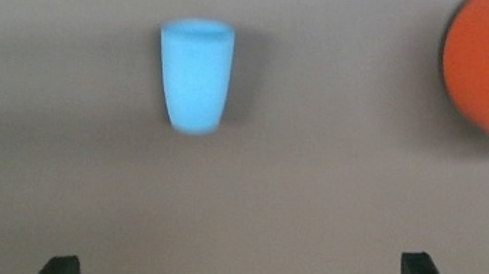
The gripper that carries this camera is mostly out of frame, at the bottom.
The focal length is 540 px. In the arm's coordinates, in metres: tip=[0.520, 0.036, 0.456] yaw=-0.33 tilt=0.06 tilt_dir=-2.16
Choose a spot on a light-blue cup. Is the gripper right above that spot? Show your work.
Light-blue cup: pixel (198, 45)
Going straight down, the gripper lands at: (270, 48)
Error right in the picture ≈ -0.072 m
Error up in the picture ≈ 0.012 m
Picture right, in the arm's axes = (cos(yaw), sin(yaw)) = (cos(-0.33), sin(-0.33)) = (0.946, -0.324)
Picture up, in the arm's axes = (-sin(yaw), cos(yaw)) = (0.324, 0.946)
Move = error right × picture right + error up × picture up = -0.072 × (0.946, -0.324) + 0.012 × (0.324, 0.946) = (-0.064, 0.035) m
Target = tip + move = (0.520, 0.036) + (-0.064, 0.035) = (0.456, 0.071) m
Distance to move = √((-0.064)² + 0.035²) = 0.073 m
Lined up (within 0.02 m)? 0.073 ≥ 0.02, so no
